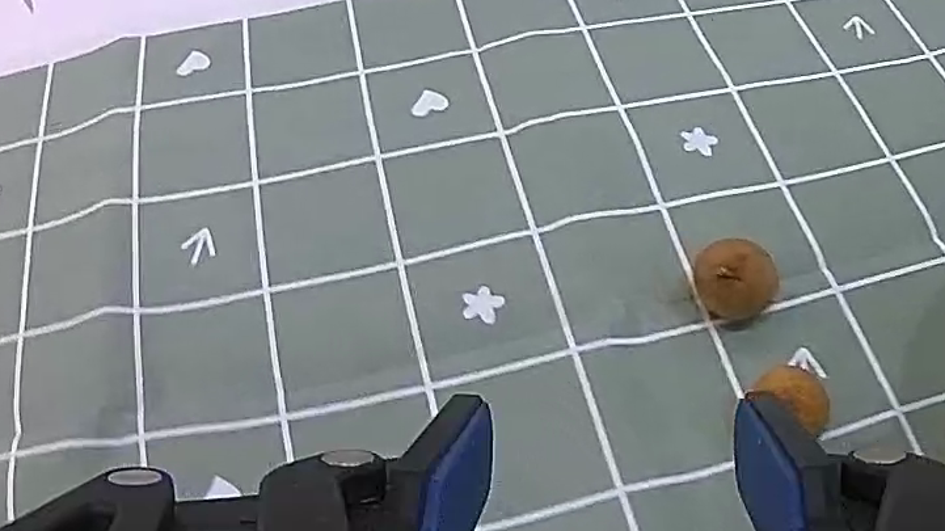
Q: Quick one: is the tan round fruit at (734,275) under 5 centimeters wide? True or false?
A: true
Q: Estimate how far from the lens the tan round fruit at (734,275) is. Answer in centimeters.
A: 31.0 centimeters
